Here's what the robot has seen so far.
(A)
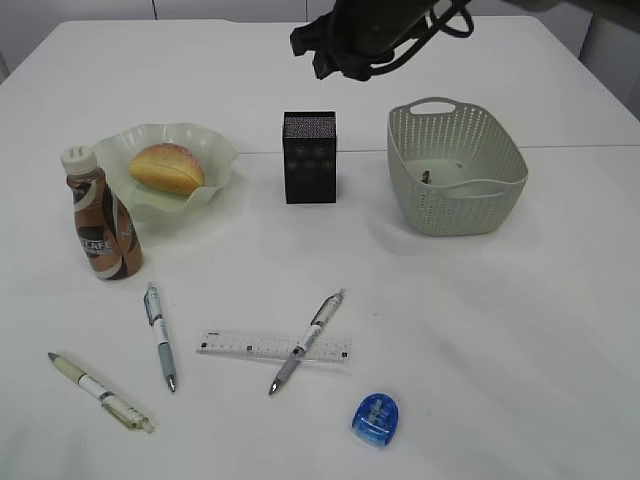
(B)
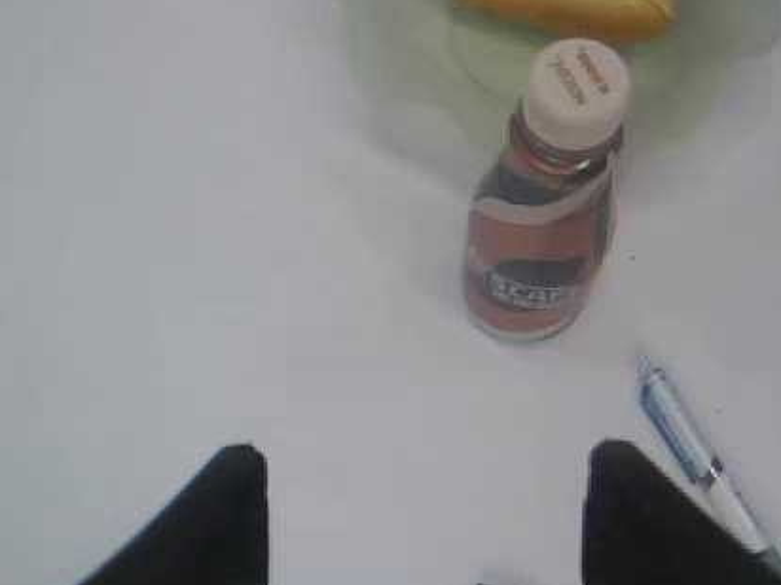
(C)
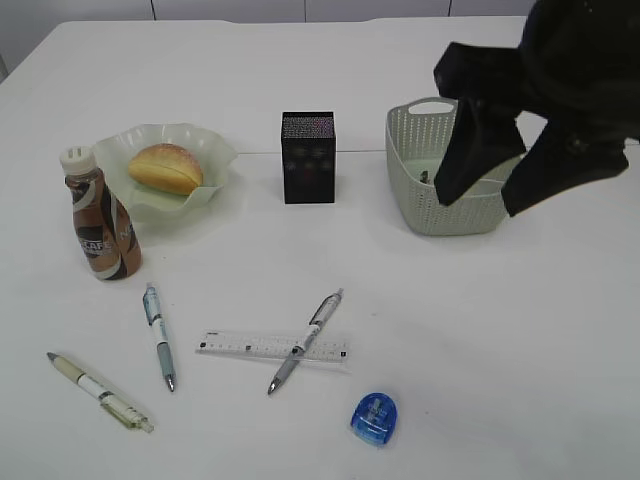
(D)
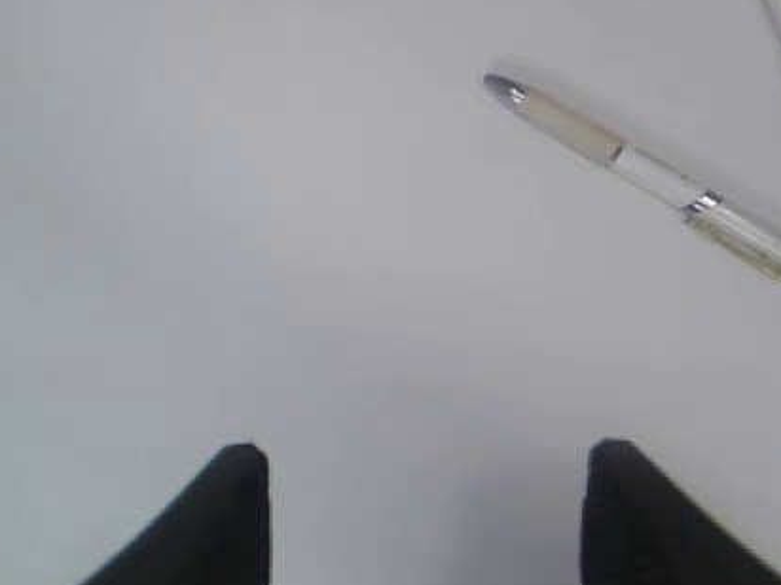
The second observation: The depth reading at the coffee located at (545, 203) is 31 cm.
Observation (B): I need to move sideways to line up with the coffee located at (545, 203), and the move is 4 cm to the right.
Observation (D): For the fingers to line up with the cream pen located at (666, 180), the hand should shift 9 cm to the right.
